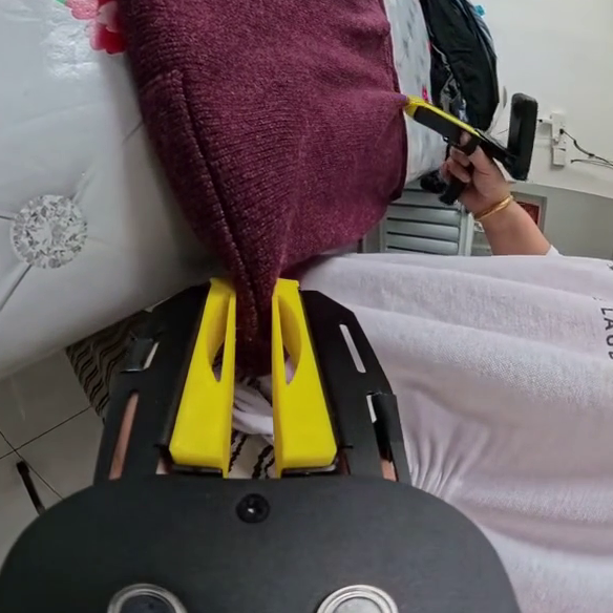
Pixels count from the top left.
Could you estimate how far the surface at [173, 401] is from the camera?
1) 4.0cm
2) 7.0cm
2
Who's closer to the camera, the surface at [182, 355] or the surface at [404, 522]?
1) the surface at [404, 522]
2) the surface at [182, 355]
1
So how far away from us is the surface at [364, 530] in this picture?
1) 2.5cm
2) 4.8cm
2
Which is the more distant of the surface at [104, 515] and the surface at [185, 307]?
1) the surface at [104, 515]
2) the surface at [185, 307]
2
